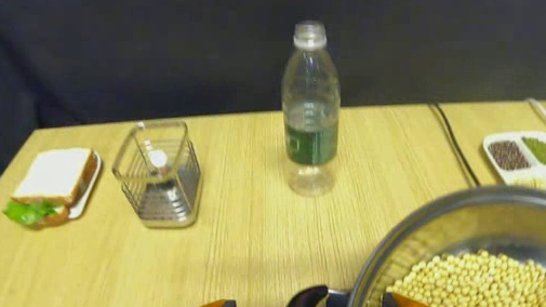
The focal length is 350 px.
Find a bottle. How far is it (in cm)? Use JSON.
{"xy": [313, 78], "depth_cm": 32.3}
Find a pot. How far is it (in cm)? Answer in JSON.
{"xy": [524, 224], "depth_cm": 25.7}
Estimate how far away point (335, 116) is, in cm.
35.2
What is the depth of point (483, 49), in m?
0.565
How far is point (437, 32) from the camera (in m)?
0.538
